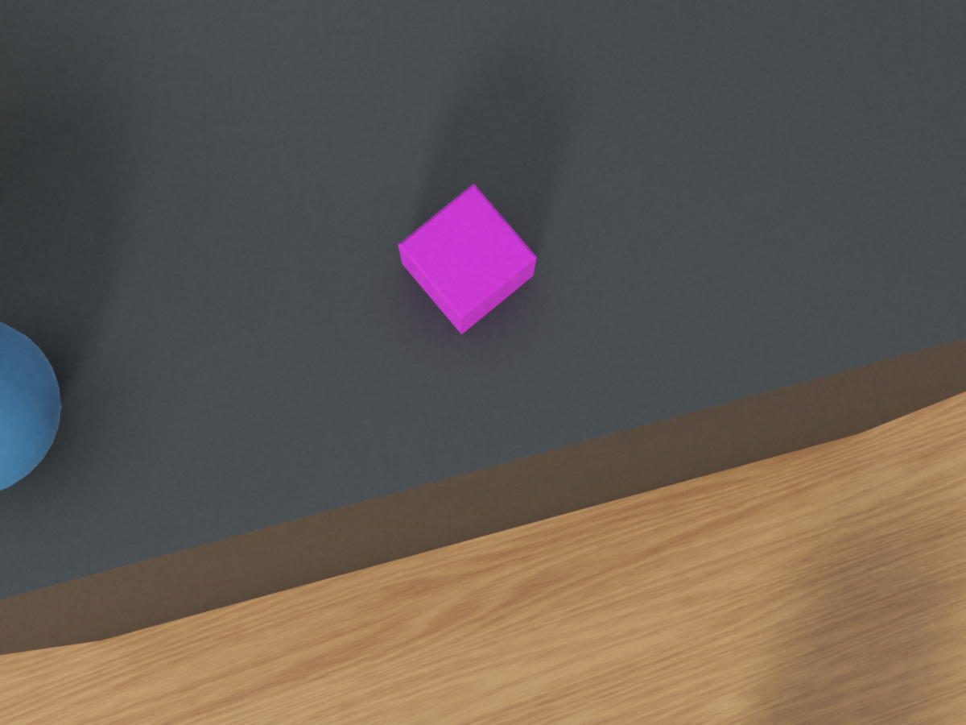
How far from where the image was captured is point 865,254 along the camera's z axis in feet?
1.199

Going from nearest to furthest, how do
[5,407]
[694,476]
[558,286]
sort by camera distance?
[5,407], [558,286], [694,476]

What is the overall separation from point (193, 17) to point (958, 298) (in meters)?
0.196

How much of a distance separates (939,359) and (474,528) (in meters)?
0.335

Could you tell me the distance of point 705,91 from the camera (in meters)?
0.371

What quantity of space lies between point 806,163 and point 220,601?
467 mm

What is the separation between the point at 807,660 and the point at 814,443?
0.125 metres

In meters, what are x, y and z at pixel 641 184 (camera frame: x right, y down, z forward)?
(0.038, -0.043, 0.368)

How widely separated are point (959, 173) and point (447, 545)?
1.734ft

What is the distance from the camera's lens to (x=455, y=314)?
34.4 cm

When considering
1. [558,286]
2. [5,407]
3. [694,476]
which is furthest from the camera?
[694,476]

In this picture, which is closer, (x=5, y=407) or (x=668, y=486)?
(x=5, y=407)

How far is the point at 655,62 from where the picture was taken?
37.2cm

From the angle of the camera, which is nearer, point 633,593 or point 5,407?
point 5,407

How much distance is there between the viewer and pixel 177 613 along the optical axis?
2.479ft

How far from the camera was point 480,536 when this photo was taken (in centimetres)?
86.1

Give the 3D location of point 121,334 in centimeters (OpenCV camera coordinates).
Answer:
(-8.5, -0.7, 36.1)

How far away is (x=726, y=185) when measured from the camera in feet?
1.206

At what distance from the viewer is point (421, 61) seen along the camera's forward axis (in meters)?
0.372

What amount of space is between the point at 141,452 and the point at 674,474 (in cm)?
40.9

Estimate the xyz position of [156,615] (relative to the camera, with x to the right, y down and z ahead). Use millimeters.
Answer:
(-152, 118, 712)

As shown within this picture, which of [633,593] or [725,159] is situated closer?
[725,159]

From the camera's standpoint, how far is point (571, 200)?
1.203 feet
